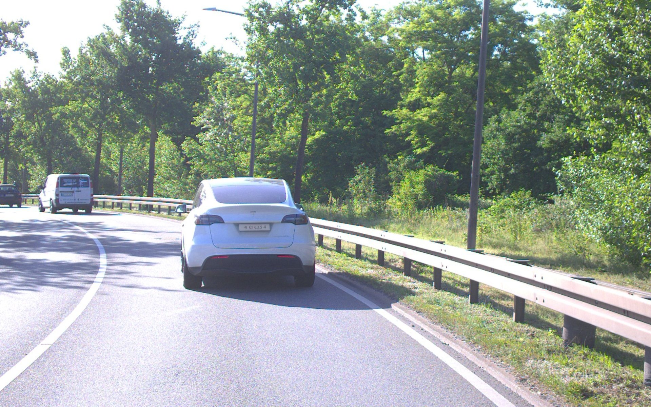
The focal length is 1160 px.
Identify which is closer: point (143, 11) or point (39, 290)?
point (39, 290)

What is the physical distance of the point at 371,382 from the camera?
8908 millimetres

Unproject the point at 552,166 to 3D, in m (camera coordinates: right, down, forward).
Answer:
(8.57, -1.24, 43.43)

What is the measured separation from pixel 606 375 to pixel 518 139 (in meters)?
37.7

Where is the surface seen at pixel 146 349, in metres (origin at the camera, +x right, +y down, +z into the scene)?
(-1.62, 1.36, 10.62)

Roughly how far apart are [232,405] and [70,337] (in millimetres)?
3992

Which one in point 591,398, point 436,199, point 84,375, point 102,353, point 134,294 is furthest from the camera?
point 436,199

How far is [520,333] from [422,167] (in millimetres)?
45010

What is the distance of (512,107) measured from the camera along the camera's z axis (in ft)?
181

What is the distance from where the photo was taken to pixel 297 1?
102 ft

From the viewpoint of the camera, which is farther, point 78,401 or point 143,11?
point 143,11

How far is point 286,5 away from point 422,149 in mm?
30906

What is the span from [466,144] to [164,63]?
48.4ft

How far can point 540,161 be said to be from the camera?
45.1 metres

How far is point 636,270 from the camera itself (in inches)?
838

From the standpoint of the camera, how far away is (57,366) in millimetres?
9715

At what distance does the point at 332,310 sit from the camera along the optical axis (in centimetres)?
1399

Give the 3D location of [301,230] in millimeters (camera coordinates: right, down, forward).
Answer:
(-297, 424, 15944)

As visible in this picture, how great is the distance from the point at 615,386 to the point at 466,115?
162ft

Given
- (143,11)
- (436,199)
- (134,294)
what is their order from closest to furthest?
(134,294) < (436,199) < (143,11)

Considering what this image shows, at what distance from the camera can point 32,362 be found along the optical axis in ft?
32.3

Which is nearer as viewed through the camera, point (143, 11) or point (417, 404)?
point (417, 404)

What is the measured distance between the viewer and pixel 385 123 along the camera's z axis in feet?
202
